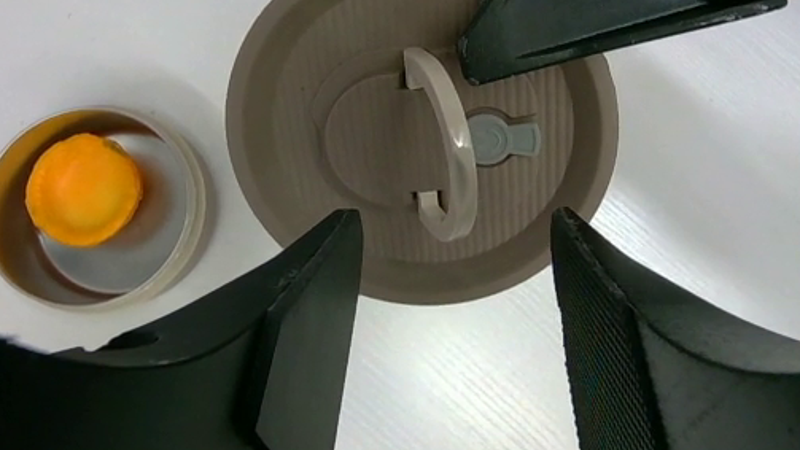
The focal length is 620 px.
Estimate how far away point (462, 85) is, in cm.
17.3
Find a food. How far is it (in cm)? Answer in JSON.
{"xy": [83, 190], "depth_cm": 35.6}
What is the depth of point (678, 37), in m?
0.438
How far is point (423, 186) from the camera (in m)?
0.186
